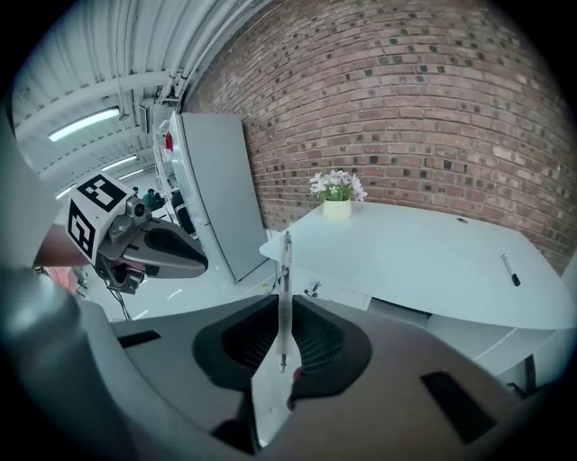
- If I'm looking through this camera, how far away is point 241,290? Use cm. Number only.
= 123.9
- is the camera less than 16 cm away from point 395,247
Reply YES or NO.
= NO
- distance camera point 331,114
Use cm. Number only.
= 64.6
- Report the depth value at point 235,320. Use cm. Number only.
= 6.3
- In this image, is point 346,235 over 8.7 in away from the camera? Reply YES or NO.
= YES
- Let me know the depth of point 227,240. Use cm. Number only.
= 115.9
